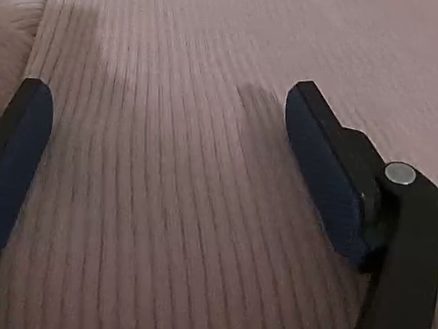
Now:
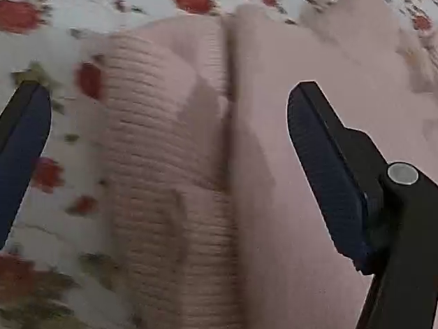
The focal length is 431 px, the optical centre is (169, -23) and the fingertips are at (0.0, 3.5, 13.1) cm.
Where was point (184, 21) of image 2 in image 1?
out of view
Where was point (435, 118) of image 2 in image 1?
[388, 18]
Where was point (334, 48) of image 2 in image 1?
out of view
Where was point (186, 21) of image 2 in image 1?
out of view
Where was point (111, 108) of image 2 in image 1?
out of view
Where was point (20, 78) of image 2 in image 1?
out of view
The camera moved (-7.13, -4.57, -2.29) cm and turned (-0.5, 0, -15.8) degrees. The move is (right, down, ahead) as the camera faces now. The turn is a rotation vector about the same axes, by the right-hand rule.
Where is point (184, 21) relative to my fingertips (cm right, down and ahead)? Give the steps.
In image 1: out of view, so can't triangulate
Estimated depth ≈ 20.4 cm
Right of the camera = (x - centre x) × depth / focal length = (184 - 169) × 20.4 / 431 = 0.7 cm
Down from the camera = (y - centre y) × depth / focal length = (21 - (-23)) × 20.4 / 431 = 2.1 cm
Offset = (right, down, depth) - fingertips = (0.7, 2.1, 20.4) - (0.0, 3.5, 13.1) = (0.7, -1.4, 7.3) cm
Between the fingers? no
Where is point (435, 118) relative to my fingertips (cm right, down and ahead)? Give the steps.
In image 1: (388, 18)
Lens distortion: too large to triangulate
Estimated depth ≈ 22.3 cm
Right of the camera ≈ 16.8 cm
Down from the camera ≈ 8.9 cm
Offset = (right, down, depth) - fingertips = (16.8, 8.9, 22.3) - (0.0, 3.5, 13.1) = (16.8, 5.4, 9.2) cm
Between the fingers? no
